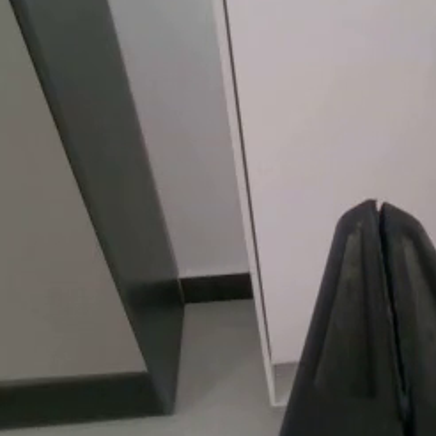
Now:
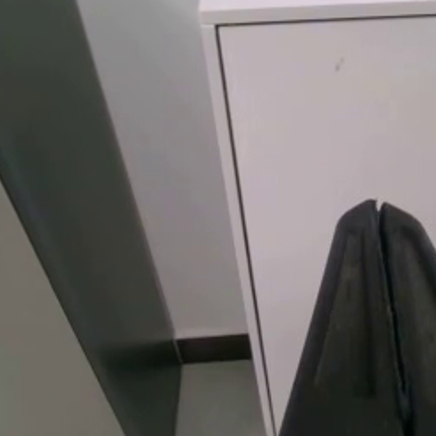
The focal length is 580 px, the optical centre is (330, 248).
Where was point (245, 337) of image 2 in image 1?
[246, 276]
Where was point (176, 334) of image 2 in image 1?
[180, 273]
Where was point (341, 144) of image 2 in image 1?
[319, 60]
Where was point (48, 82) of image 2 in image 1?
[77, 19]
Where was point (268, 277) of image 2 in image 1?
[261, 183]
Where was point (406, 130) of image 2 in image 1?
[372, 48]
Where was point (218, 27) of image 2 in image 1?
out of view
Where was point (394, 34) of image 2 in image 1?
out of view
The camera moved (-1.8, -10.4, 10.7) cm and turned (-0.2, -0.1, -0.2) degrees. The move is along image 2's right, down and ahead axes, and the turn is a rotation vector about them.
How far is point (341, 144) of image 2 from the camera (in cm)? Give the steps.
In image 1: (319, 60)
Lens distortion: small
Without the rotation = (319, 60) rotated by (0.2, 0.1, 0.2) degrees = (321, 58)
Parallax in y = 58 − 144 = -86 px
Pixels from centre = 58 − 248 = -190 px
Depth = (focal length × move down − pixels from centre × move ahead) / parallax = (580 × (-10.4) − (-190) × 10.7) / (-86) = (-6032 − (-2033)) / (-86) = -3999 / (-86) = 46.5 cm
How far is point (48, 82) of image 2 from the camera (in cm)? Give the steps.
In image 1: (77, 19)
Lens distortion: small
Without the rotation = (77, 19) rotated by (0.2, 0.1, 0.2) degrees = (79, 16)
Parallax in y = 16 − 82 = -66 px
Pixels from centre = 16 − 248 = -232 px
Depth = (focal length × move down − pixels from centre × move ahead) / parallax = (580 × (-10.4) − (-232) × 10.7) / (-66) = (-6032 − (-2482.4)) / (-66) = -3549.6 / (-66) = 53.8 cm
